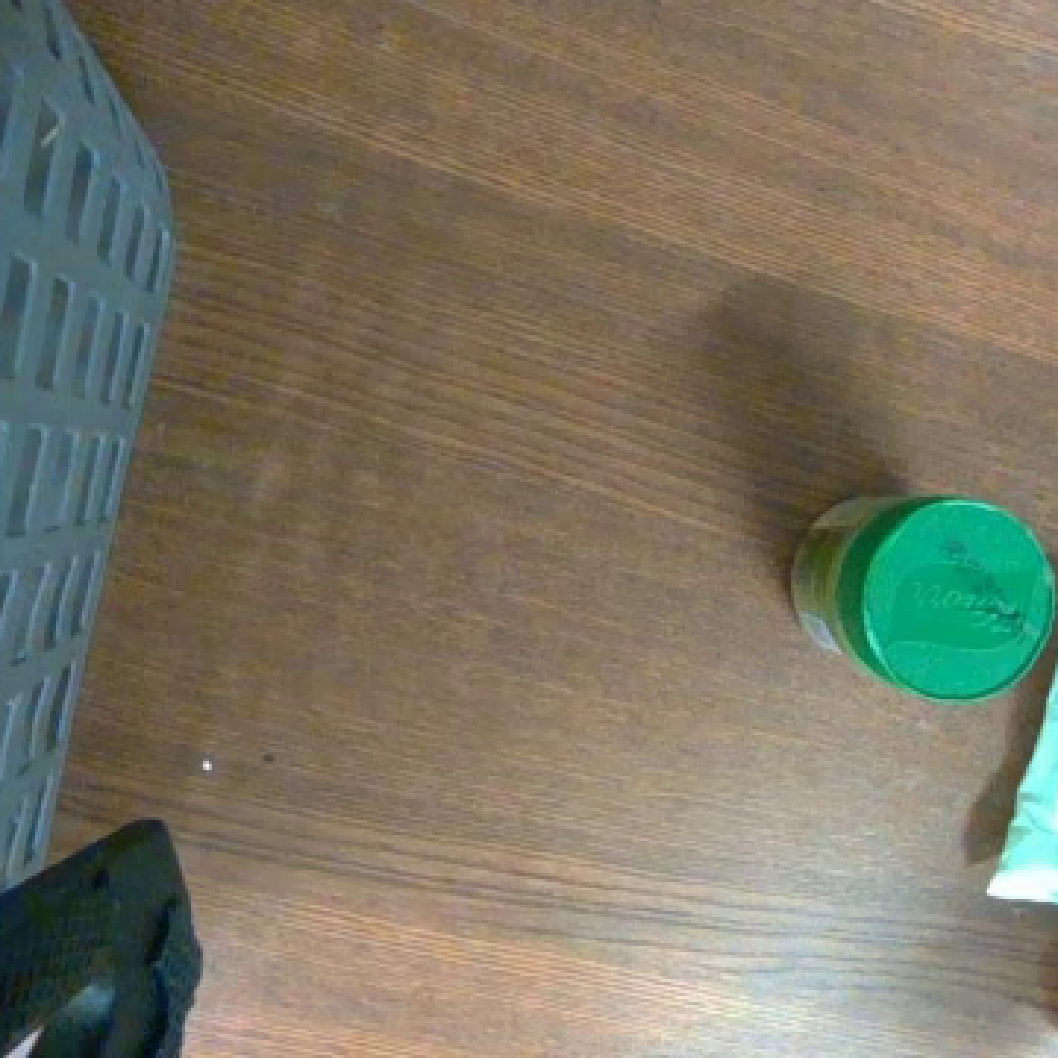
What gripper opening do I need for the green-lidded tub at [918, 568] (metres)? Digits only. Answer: 0.062
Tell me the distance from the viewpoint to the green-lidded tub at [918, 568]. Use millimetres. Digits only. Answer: 297
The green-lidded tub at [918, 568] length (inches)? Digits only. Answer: 3.6
